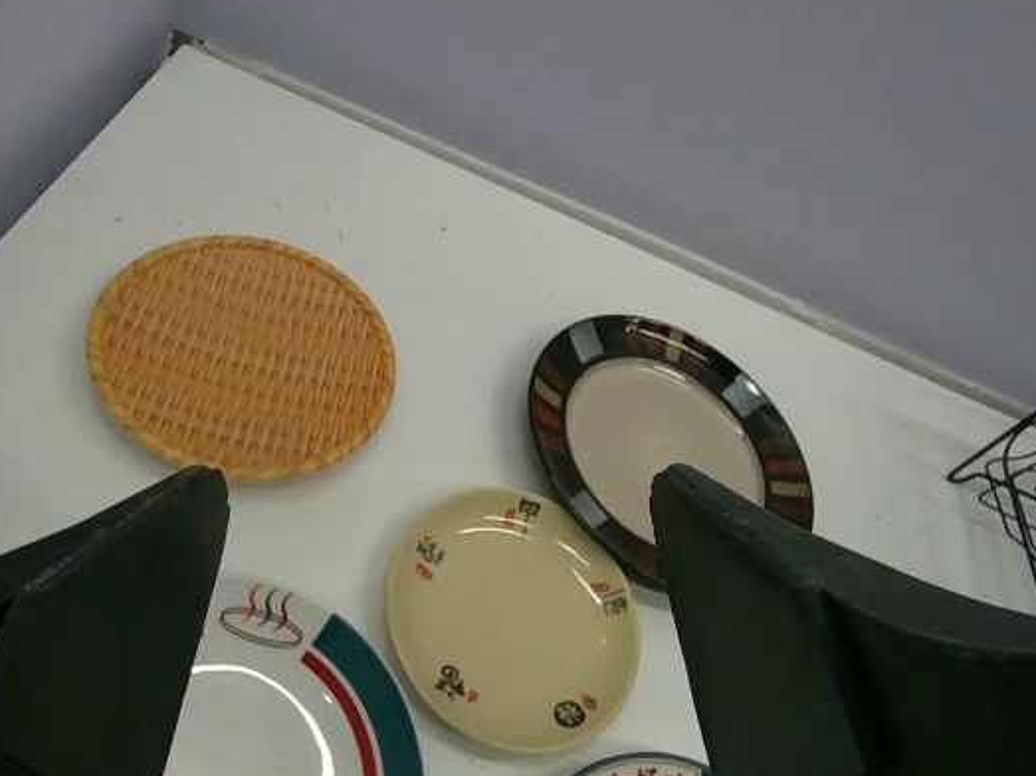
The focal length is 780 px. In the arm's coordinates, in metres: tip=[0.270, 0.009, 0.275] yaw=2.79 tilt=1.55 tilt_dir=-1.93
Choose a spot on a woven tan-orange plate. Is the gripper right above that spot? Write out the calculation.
Woven tan-orange plate: at (236, 351)
Going straight down, the gripper lands at: (255, 770)
Gap right in the image ≈ -0.049 m
Gap up in the image ≈ 0.227 m
Image right, in the arm's axes = (cos(yaw), sin(yaw)) = (cos(2.79), sin(2.79)) = (-0.939, 0.344)
Image up, in the arm's axes = (-sin(yaw), cos(yaw)) = (-0.344, -0.939)
Move = gap right × image right + gap up × image up = -0.049 × (-0.939, 0.344) + 0.227 × (-0.344, -0.939) = (-0.032, -0.230) m
Target = tip + move = (0.270, 0.009) + (-0.032, -0.230) = (0.238, -0.221) m
Distance to move = √((-0.032)² + (-0.230)²) = 0.232 m
Lined up (within 0.02 m)? 0.232 ≥ 0.02, so no
